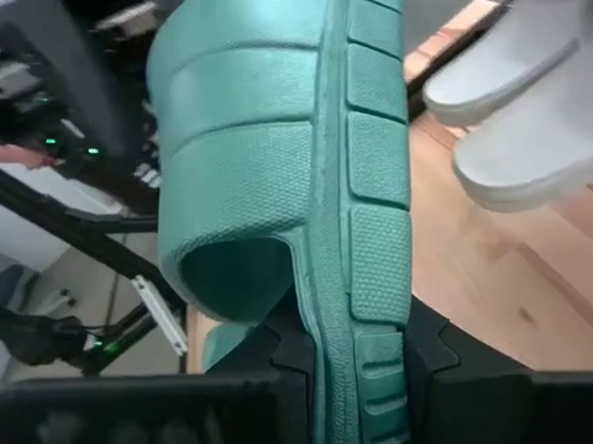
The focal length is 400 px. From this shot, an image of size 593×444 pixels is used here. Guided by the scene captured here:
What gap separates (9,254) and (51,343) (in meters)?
3.825

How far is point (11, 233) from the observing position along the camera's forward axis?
377.5 centimetres

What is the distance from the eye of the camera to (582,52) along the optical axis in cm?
27.1

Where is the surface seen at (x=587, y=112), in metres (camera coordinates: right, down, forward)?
(0.185, -0.069, 0.246)

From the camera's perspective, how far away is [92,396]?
35 millimetres

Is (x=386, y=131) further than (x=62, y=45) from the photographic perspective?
No

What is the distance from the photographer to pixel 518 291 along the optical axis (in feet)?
1.257

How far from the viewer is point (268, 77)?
0.297 ft

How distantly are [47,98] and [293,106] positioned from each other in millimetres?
161

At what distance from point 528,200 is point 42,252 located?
4.588m

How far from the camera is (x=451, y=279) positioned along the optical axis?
1.439ft

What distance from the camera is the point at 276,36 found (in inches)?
3.69

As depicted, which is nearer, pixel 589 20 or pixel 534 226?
pixel 589 20

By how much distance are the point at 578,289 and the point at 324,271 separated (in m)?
0.372

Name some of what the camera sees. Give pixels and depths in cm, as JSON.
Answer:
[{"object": "strap", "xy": [227, 148], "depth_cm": 8.8}]

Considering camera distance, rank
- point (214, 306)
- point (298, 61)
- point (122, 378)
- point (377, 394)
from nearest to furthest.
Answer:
1. point (122, 378)
2. point (377, 394)
3. point (298, 61)
4. point (214, 306)

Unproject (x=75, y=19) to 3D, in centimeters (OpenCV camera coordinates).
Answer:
(-7.9, -7.3, 14.5)

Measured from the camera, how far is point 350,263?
0.254 feet
